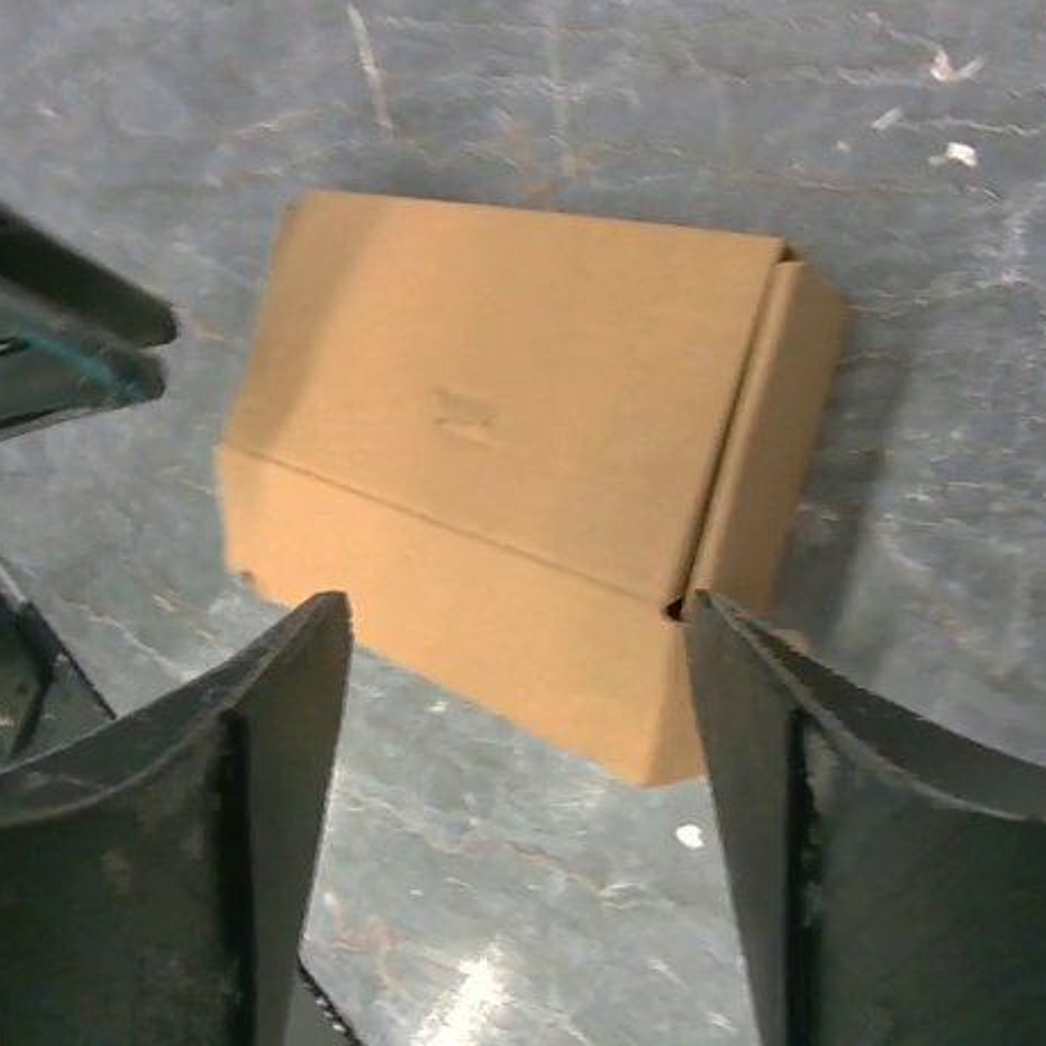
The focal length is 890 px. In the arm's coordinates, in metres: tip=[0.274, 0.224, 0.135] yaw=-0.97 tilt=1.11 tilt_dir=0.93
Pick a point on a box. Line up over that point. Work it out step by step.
Box: at (512, 444)
Where the gripper would land: (676, 613)
Error right in the picture ≈ -0.046 m
Error up in the picture ≈ 0.045 m
Picture right, in the arm's axes = (cos(yaw), sin(yaw)) = (cos(-0.97), sin(-0.97)) = (0.565, -0.825)
Picture up, in the arm's axes = (-sin(yaw), cos(yaw)) = (0.825, 0.565)
Move = error right × picture right + error up × picture up = -0.046 × (0.565, -0.825) + 0.045 × (0.825, 0.565) = (0.011, 0.063) m
New position = tip + move = (0.274, 0.224) + (0.011, 0.063) = (0.285, 0.287) m
Distance to move = √(0.011² + 0.063²) = 0.064 m
Lined up before moving (within 0.02 m)? 0.064 ≥ 0.02, so no
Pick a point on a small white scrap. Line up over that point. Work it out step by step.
Small white scrap: at (689, 834)
Where the gripper would land: (676, 613)
Error right in the picture ≈ -0.023 m
Error up in the picture ≈ -0.064 m
Picture right, in the arm's axes = (cos(yaw), sin(yaw)) = (cos(-0.97), sin(-0.97)) = (0.565, -0.825)
Picture up, in the arm's axes = (-sin(yaw), cos(yaw)) = (0.825, 0.565)
Move = error right × picture right + error up × picture up = -0.023 × (0.565, -0.825) + (-0.064) × (0.825, 0.565) = (-0.066, -0.017) m
New position = tip + move = (0.274, 0.224) + (-0.066, -0.017) = (0.208, 0.207) m
Distance to move = √((-0.066)² + (-0.017)²) = 0.068 m
Lined up before moving (within 0.02 m)? 0.068 ≥ 0.02, so no
